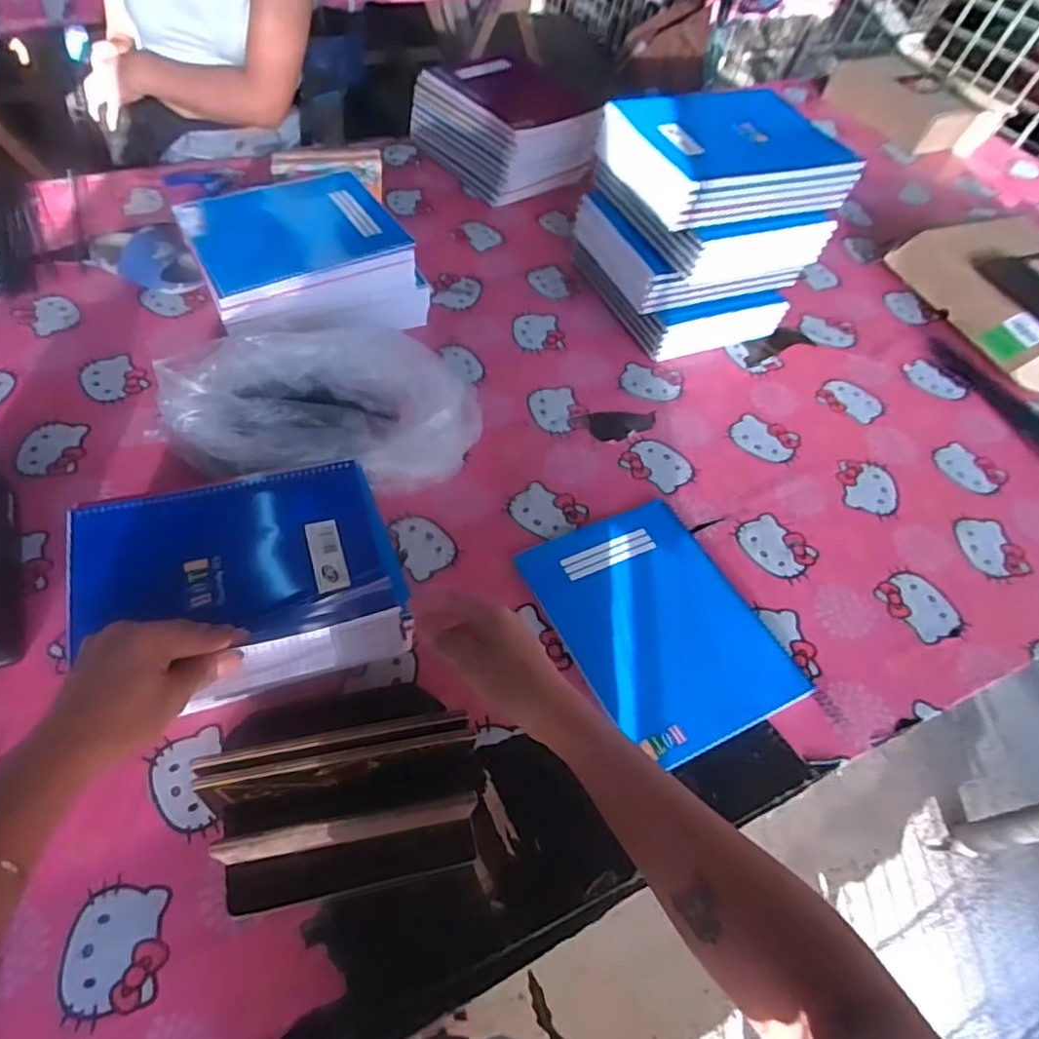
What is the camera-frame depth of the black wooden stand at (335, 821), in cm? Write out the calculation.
Edge pixels: (211, 845), (484, 785)
Real size across the line of sight ≈ 21.2 cm
Apparent size = √((484 − 211)² + (845 − 785)²) = 280 px
Focal length ≈ 650 px
Depth = focal length × real size ÷ apparent size = 650 × 21.2 ÷ 280 = 49.2 cm
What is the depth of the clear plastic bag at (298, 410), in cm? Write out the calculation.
Edge pixels: (159, 410), (481, 410)
Real size across the line of sight ≈ 36.5 cm
Apparent size = 481 − 159 = 322 px
Depth = focal length × real size ÷ apparent size = 650 × 36.5 ÷ 322 = 73.7 cm
